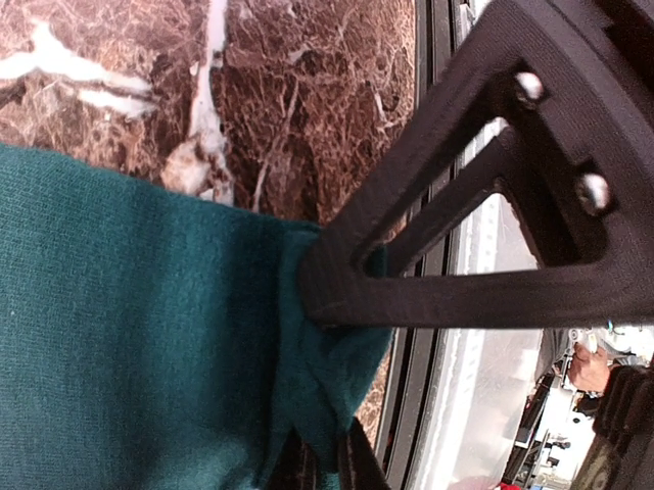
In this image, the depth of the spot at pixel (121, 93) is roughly 62mm.
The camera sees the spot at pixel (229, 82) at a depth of 81mm.
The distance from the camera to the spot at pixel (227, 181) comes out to 83mm.
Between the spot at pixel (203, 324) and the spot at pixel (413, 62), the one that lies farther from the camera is the spot at pixel (413, 62).
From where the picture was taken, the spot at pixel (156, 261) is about 67mm away.
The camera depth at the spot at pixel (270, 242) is 90mm.
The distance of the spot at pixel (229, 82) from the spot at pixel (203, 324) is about 60mm.
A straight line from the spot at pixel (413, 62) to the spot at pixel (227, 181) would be 114mm long.
